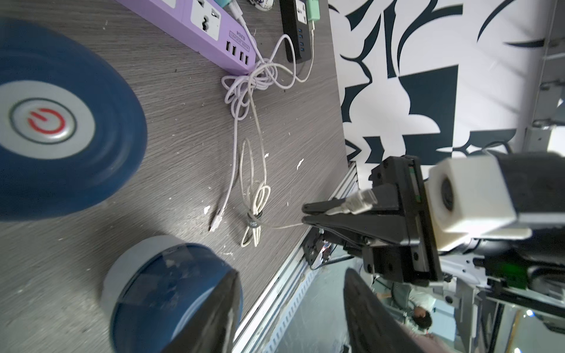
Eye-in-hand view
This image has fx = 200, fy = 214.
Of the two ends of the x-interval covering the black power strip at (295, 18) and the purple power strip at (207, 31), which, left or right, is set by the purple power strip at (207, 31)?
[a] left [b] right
[a] left

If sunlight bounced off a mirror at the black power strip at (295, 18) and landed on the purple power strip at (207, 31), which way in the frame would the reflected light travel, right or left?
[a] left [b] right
[a] left

